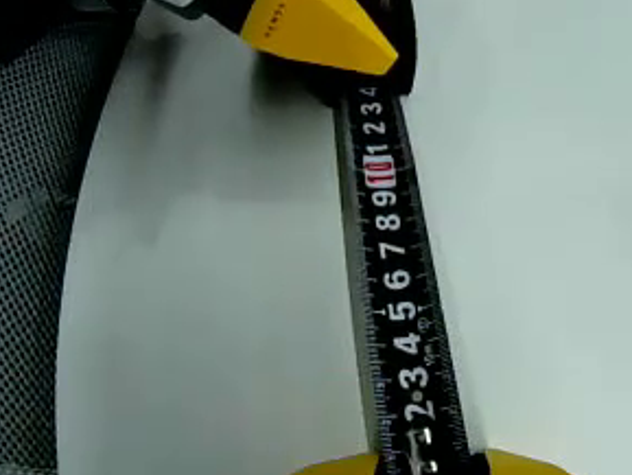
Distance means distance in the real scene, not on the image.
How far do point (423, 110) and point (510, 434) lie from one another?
4.99 inches

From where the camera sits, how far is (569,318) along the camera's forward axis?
5.21 inches

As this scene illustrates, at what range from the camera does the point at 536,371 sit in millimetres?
128

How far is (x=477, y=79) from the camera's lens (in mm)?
180

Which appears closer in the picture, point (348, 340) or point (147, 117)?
point (348, 340)

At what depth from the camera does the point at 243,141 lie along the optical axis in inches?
7.58

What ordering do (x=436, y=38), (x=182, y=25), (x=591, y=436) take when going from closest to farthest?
1. (x=591, y=436)
2. (x=436, y=38)
3. (x=182, y=25)

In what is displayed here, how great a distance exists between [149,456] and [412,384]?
10.1 centimetres

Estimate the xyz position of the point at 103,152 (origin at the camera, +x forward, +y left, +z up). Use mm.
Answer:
(212, 108, 40)

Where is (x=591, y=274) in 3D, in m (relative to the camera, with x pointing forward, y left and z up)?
(0.136, -0.092, -0.014)

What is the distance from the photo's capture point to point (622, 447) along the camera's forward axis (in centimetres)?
11.1

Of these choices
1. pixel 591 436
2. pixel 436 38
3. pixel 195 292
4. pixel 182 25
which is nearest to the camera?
pixel 591 436

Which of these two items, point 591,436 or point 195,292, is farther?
point 195,292

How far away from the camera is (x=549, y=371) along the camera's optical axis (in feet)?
0.418

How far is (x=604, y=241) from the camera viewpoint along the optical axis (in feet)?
0.457

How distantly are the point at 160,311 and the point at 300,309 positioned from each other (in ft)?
0.183

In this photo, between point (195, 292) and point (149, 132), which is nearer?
point (195, 292)

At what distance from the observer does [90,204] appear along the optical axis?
20.0 cm

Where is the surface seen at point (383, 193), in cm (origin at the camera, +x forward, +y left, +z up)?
(14.4, -2.1, 1.4)

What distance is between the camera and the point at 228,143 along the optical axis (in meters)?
0.194

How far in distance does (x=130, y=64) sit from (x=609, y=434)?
283 millimetres

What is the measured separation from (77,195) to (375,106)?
16.4cm

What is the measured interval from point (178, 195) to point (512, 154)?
0.136m
